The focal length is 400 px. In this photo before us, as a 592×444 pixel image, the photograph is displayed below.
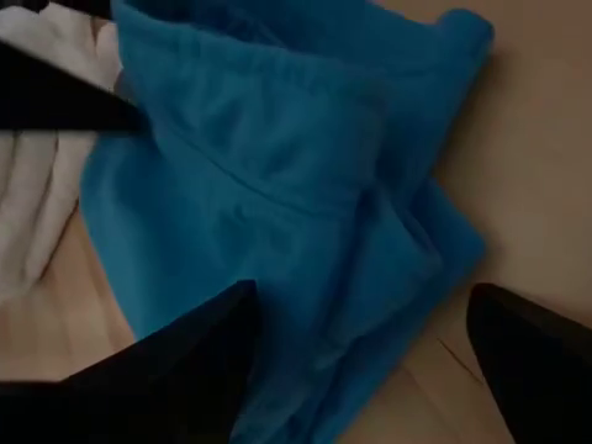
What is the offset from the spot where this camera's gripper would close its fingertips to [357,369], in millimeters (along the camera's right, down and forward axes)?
(-1, 24, 8)

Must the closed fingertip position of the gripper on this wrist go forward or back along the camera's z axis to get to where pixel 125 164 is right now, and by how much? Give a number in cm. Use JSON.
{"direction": "forward", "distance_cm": 5.0}

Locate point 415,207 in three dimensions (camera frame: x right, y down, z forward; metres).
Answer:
(0.034, -0.004, 0.111)

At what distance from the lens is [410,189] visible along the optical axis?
0.108 metres

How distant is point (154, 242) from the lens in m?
0.139

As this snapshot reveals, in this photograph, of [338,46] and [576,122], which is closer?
[576,122]

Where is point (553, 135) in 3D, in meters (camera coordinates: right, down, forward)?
(0.062, -0.021, 0.092)

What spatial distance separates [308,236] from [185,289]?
0.165 feet

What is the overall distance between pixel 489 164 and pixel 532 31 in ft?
0.117

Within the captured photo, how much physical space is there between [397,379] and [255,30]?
0.402 ft

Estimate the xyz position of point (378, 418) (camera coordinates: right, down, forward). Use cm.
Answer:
(2.3, 5.6, 11.1)

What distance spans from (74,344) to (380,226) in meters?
0.222

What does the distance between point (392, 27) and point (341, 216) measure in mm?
62

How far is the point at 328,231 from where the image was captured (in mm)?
100

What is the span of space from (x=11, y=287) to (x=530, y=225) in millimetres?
355

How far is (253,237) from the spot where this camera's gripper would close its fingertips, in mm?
35

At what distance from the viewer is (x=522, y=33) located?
100mm

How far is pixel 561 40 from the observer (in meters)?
0.093

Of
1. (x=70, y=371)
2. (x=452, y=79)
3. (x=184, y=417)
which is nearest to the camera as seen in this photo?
(x=184, y=417)

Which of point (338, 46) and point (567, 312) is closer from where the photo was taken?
point (567, 312)

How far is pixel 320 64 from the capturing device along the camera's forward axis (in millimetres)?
95

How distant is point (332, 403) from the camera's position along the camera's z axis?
120mm

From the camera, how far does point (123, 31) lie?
0.137 meters

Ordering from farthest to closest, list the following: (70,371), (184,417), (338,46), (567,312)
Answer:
1. (70,371)
2. (338,46)
3. (567,312)
4. (184,417)

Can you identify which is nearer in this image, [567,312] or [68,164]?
[567,312]

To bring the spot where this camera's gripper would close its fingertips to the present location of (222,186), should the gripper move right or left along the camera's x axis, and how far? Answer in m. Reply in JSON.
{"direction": "left", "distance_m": 0.041}

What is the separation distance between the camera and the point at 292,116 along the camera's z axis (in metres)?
0.101
